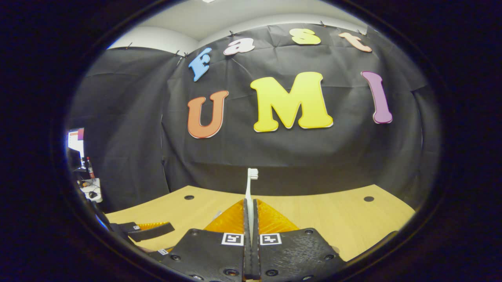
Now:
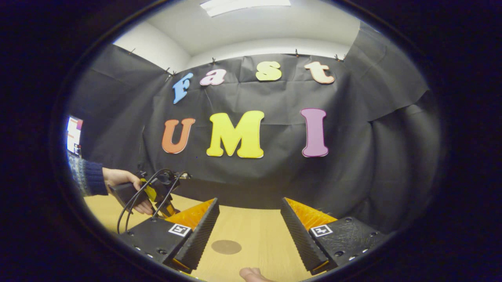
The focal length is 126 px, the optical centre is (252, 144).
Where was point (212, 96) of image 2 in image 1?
[246, 63]
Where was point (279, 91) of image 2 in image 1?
[325, 54]
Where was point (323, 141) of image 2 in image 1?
[387, 106]
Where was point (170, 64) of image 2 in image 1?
[178, 48]
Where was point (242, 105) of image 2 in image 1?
[289, 67]
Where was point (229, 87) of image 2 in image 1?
[265, 52]
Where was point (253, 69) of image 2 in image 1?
[286, 35]
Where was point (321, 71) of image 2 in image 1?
[356, 41]
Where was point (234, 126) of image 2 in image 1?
[288, 90]
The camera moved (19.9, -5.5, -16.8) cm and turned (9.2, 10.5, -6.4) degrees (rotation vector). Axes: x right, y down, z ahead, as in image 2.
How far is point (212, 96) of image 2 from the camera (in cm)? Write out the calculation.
Match in image 1: (246, 63)
Lens distortion: too large to triangulate
Estimated depth ≈ 84.4 cm
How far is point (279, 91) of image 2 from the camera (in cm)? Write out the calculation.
Match in image 1: (325, 54)
Lens distortion: too large to triangulate
Estimated depth ≈ 74.7 cm
